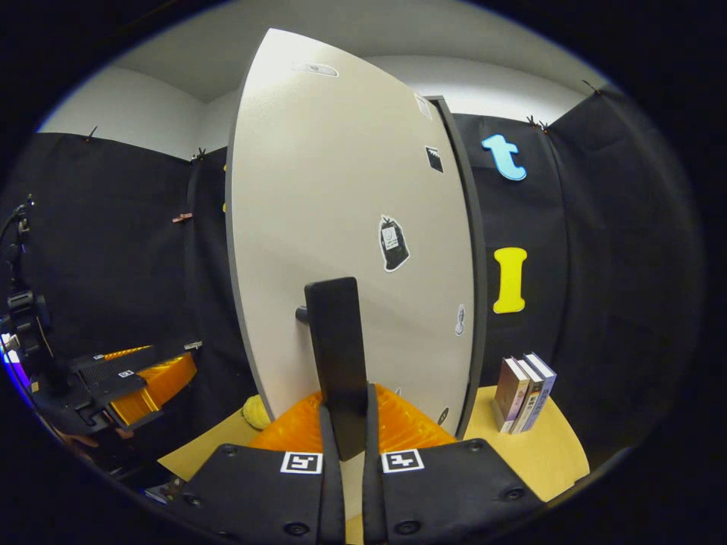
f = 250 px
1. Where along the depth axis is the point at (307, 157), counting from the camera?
about 138 millimetres
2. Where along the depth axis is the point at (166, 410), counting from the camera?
about 775 millimetres
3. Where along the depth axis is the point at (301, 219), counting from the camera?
about 134 millimetres
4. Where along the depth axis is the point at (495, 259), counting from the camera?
about 846 millimetres
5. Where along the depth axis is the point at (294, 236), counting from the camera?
about 131 millimetres
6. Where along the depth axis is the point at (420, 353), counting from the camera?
about 228 millimetres
